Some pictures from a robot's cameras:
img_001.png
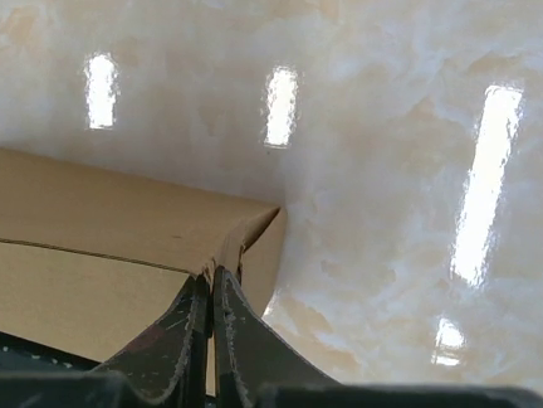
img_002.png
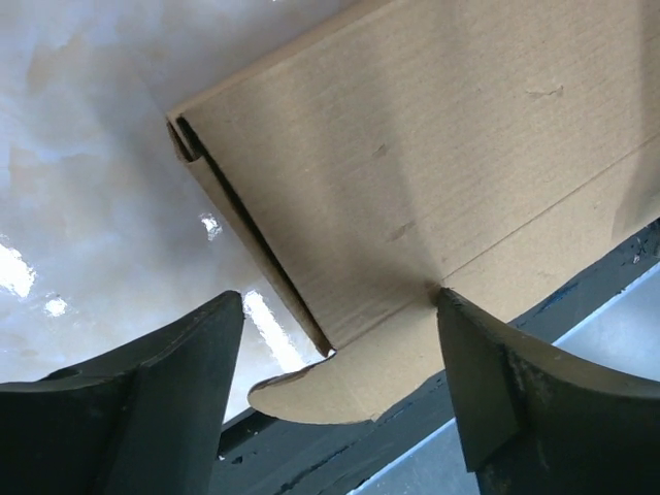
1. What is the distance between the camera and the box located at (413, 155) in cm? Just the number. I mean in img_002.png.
12.5
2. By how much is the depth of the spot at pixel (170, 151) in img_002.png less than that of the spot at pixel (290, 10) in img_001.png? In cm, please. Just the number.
8.6
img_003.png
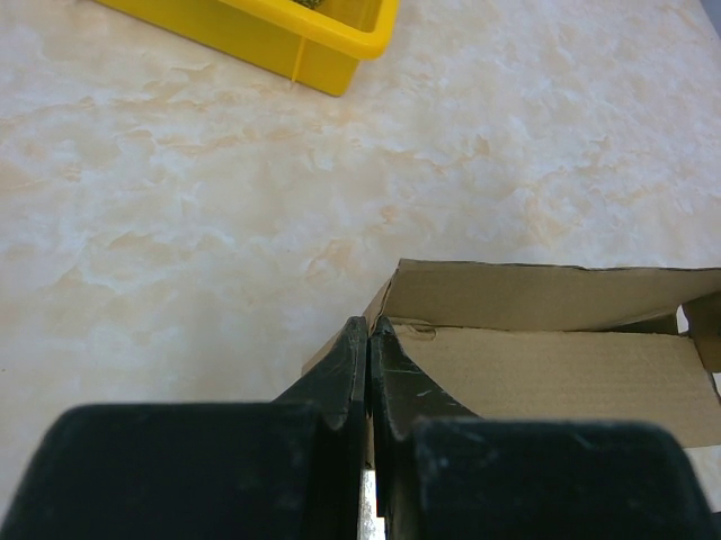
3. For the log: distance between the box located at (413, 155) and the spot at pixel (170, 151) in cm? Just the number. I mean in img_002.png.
8.6
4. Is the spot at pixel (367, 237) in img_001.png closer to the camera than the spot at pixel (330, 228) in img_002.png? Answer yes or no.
No.
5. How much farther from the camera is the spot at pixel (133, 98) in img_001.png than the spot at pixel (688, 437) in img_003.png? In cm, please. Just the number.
6.4
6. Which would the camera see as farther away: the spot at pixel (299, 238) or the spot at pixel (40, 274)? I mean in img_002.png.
spot at pixel (40, 274)
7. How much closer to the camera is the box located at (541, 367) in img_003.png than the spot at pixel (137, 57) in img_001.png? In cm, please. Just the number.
6.8
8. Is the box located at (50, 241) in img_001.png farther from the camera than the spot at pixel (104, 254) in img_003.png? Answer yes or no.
No.
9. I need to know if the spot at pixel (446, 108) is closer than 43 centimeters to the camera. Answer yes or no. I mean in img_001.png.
Yes.
